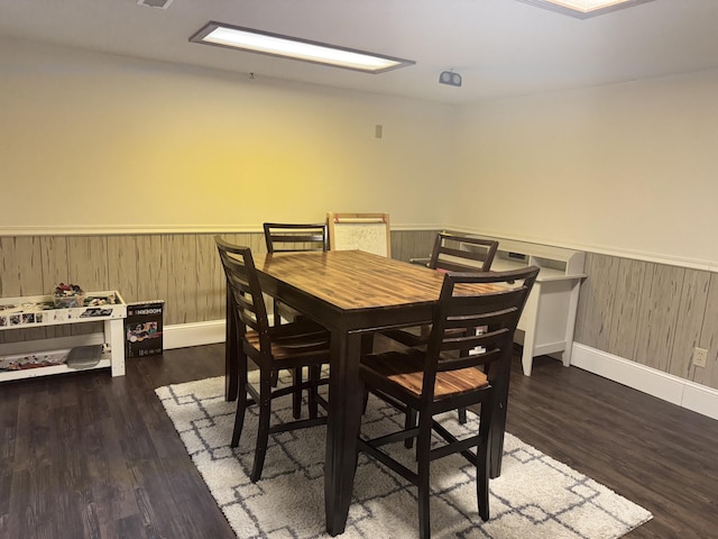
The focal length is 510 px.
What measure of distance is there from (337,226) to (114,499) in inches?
110

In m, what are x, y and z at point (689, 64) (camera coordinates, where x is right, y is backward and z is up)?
(1.92, -2.95, 1.19)

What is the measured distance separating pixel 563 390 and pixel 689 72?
2145 mm

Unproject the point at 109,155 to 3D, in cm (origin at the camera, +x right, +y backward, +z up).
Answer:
(-171, -347, 78)

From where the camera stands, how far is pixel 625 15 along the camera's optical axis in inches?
84.8

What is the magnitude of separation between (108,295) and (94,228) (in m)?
0.47

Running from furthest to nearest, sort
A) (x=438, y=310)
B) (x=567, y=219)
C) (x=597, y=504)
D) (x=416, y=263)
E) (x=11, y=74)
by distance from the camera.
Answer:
(x=416, y=263) > (x=567, y=219) > (x=11, y=74) > (x=597, y=504) > (x=438, y=310)

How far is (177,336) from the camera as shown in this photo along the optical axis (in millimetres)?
3861

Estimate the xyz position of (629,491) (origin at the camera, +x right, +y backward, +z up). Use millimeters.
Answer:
(1208, -2258, -988)

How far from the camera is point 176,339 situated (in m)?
3.86

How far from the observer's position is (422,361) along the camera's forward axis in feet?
6.97

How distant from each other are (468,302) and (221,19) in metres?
1.85

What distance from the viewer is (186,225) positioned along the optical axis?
12.5ft

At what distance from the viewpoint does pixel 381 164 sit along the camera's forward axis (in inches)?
182

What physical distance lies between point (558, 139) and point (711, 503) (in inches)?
106

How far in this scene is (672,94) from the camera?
10.6ft

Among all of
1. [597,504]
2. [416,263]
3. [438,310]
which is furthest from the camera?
[416,263]

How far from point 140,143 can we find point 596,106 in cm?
327

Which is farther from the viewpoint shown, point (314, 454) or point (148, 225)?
point (148, 225)

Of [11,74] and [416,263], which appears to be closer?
[11,74]

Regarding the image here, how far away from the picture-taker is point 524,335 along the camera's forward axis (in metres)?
3.88

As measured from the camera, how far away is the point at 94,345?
3.52 metres
